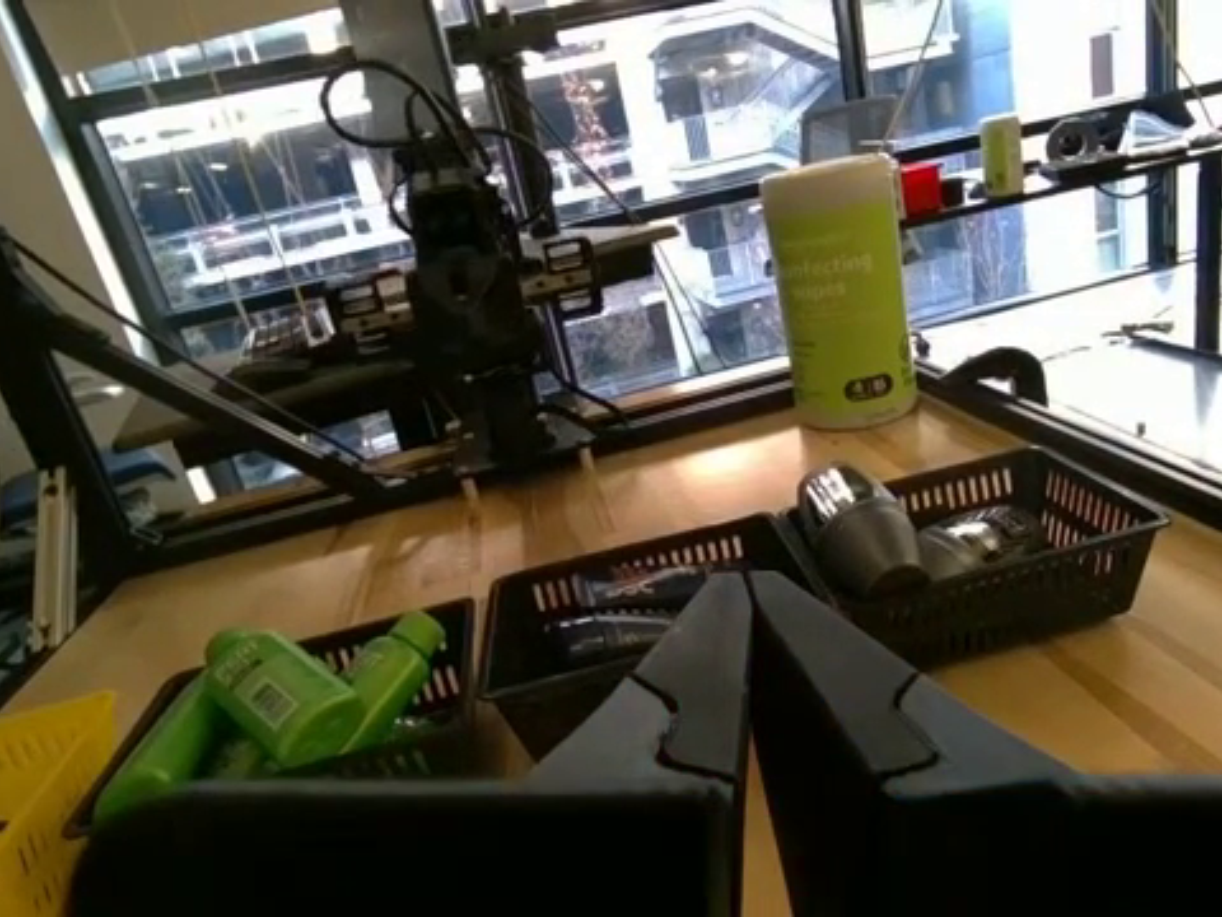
Along whichever side is longest, how long is the pale-green wipes canister?
0.210 m
Which is closer: the black tray at [434, 755], the pale-green wipes canister?
The black tray
Width of the pale-green wipes canister please.
0.096 m
